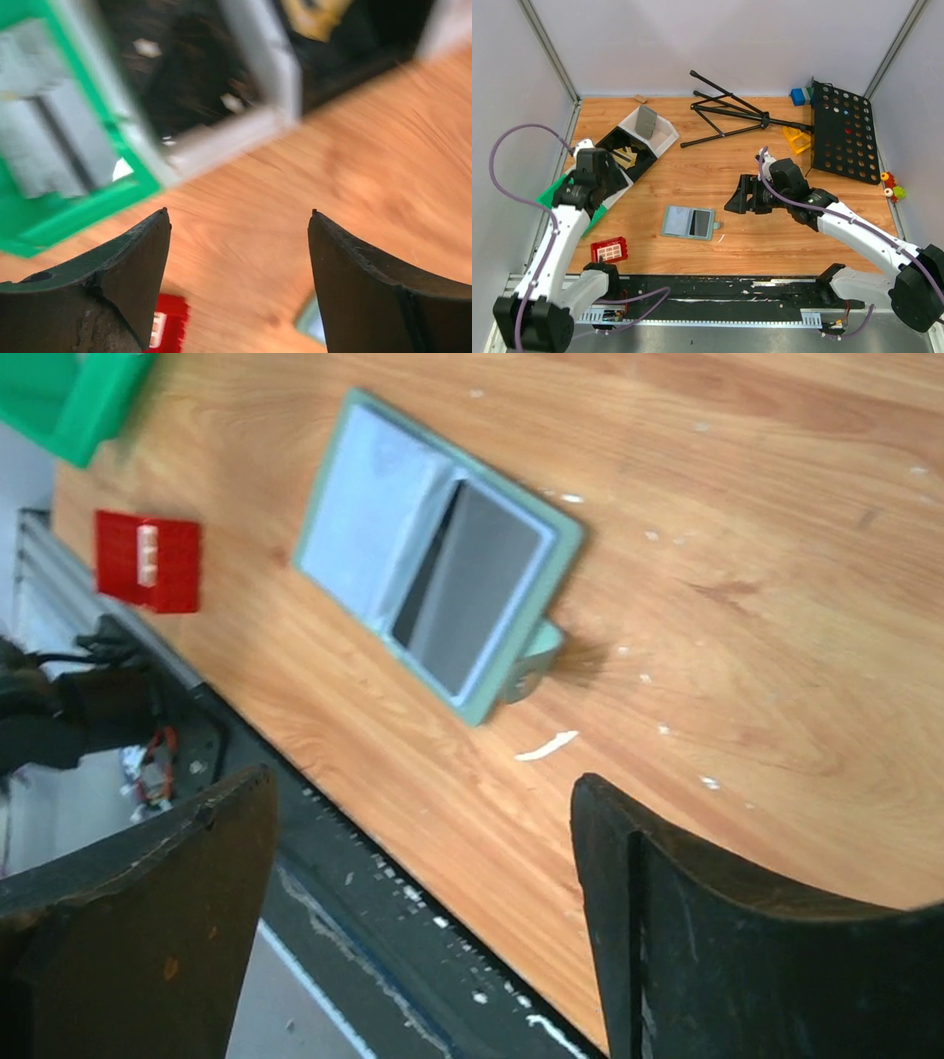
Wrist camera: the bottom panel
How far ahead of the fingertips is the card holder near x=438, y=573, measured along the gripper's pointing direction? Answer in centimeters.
15.4 centimeters.
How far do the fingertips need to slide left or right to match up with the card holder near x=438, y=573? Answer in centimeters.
0.1 centimeters right.
